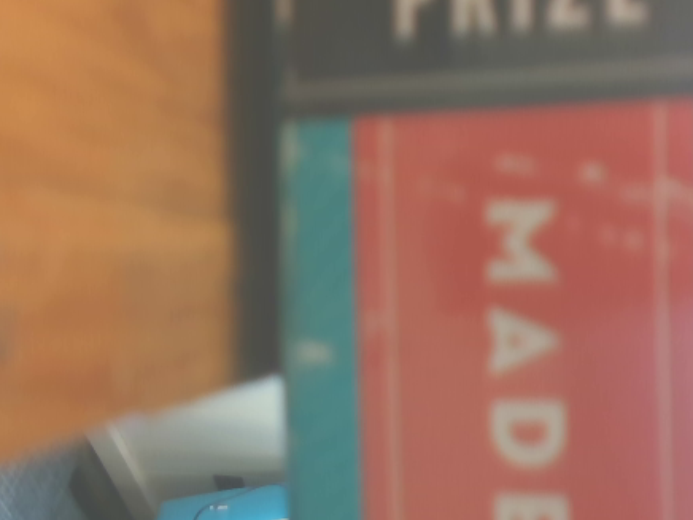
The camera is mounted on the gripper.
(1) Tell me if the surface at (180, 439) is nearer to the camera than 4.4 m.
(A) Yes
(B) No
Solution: A
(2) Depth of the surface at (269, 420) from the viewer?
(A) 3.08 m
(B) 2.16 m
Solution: B
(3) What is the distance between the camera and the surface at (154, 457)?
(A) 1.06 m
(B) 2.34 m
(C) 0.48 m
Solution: B
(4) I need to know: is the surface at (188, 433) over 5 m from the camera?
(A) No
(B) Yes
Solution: A
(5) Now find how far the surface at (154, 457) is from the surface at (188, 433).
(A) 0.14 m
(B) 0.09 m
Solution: A
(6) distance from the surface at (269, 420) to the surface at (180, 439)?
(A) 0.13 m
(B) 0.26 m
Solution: B
